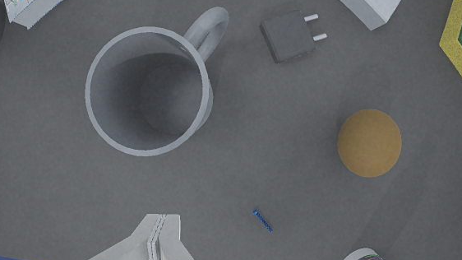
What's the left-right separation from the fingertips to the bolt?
Right: 7.1 cm.
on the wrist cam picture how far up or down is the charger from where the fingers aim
Up: 11.7 cm.
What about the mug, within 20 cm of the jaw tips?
Yes.
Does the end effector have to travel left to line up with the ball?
No.
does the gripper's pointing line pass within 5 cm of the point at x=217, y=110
No.
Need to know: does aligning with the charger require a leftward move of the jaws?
No.
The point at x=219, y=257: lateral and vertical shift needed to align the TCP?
Right: 3.3 cm and down: 8.3 cm.
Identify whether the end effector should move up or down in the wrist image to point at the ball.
Up.
